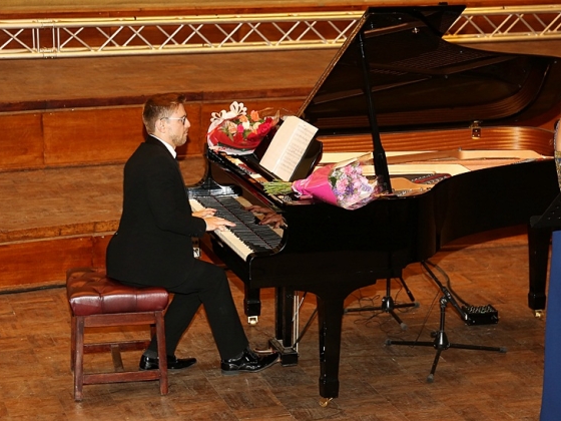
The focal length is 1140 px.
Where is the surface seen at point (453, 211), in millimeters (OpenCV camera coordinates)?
(705, 2, 4622)

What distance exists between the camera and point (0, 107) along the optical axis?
6.89 m

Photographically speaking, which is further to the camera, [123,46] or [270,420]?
[123,46]

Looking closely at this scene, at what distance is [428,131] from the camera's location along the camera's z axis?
5560 millimetres

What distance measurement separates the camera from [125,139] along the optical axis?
23.4ft

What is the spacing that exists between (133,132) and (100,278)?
259 centimetres

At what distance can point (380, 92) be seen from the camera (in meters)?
5.26

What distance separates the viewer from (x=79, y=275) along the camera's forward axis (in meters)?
4.77

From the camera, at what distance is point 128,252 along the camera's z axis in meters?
4.58

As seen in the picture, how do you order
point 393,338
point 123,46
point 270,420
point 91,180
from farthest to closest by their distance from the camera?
point 123,46, point 91,180, point 393,338, point 270,420

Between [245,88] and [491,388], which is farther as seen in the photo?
[245,88]

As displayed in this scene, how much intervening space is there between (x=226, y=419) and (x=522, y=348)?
1.54 m

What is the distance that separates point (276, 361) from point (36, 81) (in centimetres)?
335

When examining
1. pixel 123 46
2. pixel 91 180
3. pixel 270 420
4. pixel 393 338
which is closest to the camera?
pixel 270 420

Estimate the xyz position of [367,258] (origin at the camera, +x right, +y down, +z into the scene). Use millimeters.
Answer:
(336, 185, 4410)

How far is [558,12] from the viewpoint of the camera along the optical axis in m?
9.24

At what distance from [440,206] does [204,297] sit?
3.44ft

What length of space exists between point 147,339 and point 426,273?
1.68 metres

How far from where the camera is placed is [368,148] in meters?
5.44

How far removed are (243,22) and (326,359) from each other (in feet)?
15.7

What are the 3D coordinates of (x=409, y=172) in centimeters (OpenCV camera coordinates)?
(58, -17, 514)

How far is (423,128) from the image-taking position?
557cm
